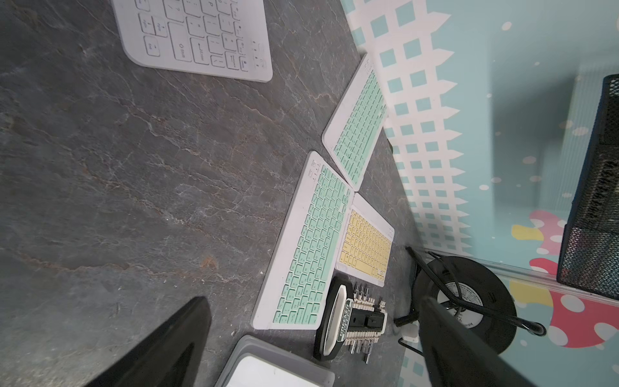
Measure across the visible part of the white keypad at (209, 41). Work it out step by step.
Real span ≈ 15.0 cm
Opposite edges: (121, 41), (268, 41)
Apparent span = 268 - 121 = 147 px
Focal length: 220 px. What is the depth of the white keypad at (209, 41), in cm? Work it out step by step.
Depth = focal length × real span / apparent span = 220 × 15.0 / 147 = 22.4 cm
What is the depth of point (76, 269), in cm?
15.8
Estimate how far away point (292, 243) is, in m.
0.32
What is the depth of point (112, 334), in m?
0.17
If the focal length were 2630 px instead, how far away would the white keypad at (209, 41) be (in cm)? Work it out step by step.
Depth = focal length × real span / apparent span = 2630 × 15.0 / 147 = 268.4 cm
